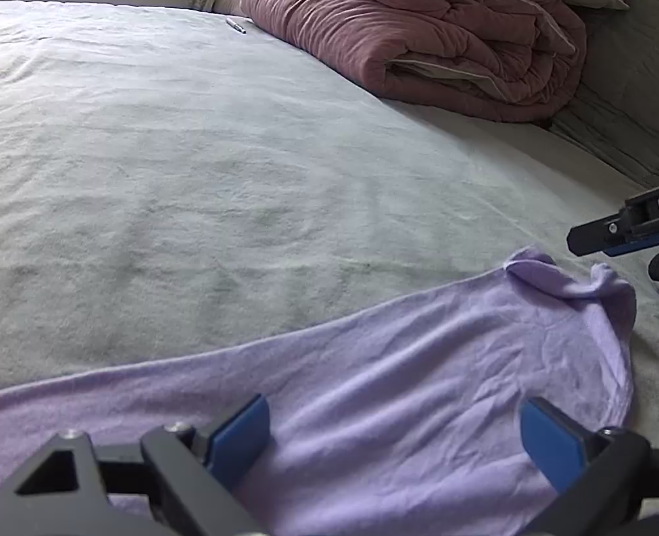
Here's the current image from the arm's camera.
depth check: the purple garment located at x=400, y=351 beyond the rolled maroon quilt located at x=432, y=25?
a) Yes
b) No
b) No
What's the z-distance of the grey bed sheet located at x=203, y=169 from the camera?
a) 51 cm
b) 30 cm
c) 18 cm
b) 30 cm
What depth would a depth sensor at the camera report for point x=216, y=282?
a) 10 cm
b) 14 cm
c) 21 cm
c) 21 cm
I need to know if point x=48, y=38 is closer than 89 cm to the camera.
a) Yes
b) No
a) Yes
How far is point x=417, y=229 beyond point x=545, y=330 as seen from the camera?
a) 3 cm
b) 2 cm
c) 7 cm
c) 7 cm
please estimate depth for point x=436, y=256
a) 124 cm
b) 29 cm
c) 60 cm
b) 29 cm
